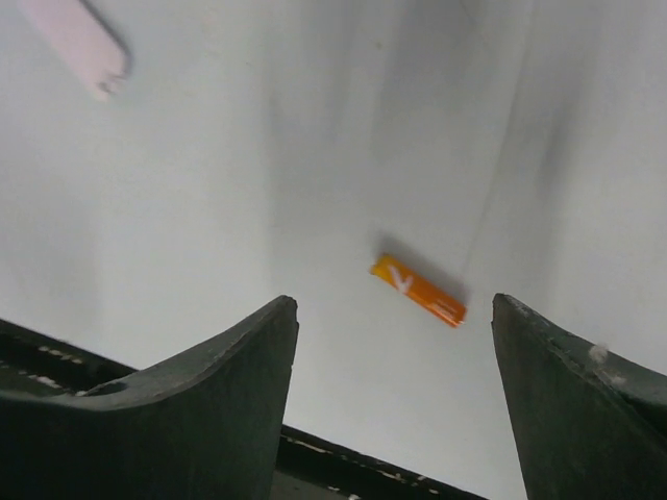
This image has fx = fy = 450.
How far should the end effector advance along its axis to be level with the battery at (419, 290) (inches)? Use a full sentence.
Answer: The remaining forward travel before the fingers are even with the battery at (419, 290) is 1.0 in.
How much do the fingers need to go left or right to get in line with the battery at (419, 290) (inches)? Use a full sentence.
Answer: Taken left-right from the claw, the battery at (419, 290) is located 0.4 in to the right.
